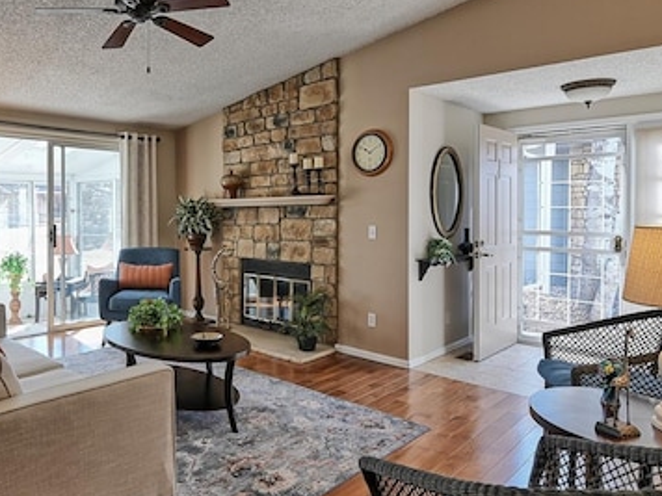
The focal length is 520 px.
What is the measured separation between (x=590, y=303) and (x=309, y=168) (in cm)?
285

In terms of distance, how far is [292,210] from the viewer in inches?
208

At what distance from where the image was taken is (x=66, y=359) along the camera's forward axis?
4.32 meters

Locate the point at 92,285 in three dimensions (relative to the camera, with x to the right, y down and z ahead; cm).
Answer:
(-278, 43, 570)

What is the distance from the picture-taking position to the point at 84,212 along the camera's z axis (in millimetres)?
5533

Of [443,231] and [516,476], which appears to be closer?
[516,476]

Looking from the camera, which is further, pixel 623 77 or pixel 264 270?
pixel 264 270

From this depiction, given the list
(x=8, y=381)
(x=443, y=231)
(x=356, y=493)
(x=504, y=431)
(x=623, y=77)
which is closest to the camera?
(x=8, y=381)

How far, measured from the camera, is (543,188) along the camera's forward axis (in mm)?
5481

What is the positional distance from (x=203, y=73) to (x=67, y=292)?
2.84m

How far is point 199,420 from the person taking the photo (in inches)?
125

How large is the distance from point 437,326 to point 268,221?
194 cm

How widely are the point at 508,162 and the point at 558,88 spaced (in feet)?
2.81

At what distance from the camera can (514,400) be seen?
3898 millimetres

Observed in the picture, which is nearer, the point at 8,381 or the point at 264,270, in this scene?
the point at 8,381

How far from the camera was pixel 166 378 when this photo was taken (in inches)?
78.7

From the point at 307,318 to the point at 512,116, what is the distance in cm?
285

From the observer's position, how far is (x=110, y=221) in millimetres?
5828

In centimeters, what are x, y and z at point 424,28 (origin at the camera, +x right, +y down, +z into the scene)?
(72, -177, 430)

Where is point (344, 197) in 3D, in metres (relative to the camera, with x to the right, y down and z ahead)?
(0.09, -0.47, 4.92)

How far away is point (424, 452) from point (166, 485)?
151cm

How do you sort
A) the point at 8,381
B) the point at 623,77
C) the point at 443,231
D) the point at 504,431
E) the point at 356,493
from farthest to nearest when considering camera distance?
1. the point at 443,231
2. the point at 623,77
3. the point at 504,431
4. the point at 356,493
5. the point at 8,381

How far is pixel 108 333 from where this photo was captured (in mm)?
3274
